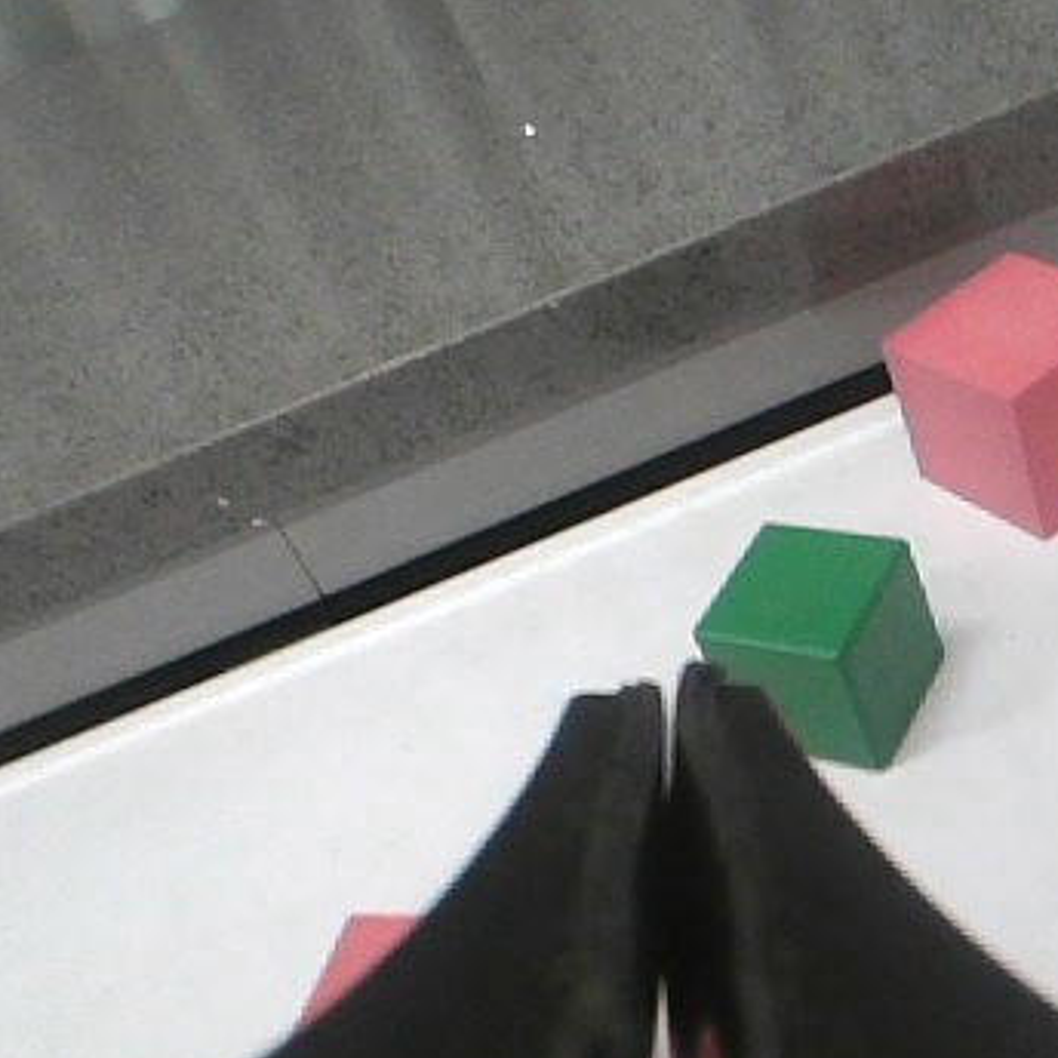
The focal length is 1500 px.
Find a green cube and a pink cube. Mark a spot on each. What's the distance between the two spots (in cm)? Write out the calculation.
Green cube: pixel (822, 616), depth ≈ 42.1 cm
Pink cube: pixel (1025, 376), depth ≈ 45.8 cm
Gap in the image plane ≈ 9.5 cm
Depth gap = 45.8 − 42.1 = 3.7 cm
Total distance = √(gap in the image plane² + depth gap²) = √(9.5² + 3.7²) = 10.2 cm
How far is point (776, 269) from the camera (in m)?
0.533
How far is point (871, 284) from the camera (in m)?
0.547
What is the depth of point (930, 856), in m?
0.408
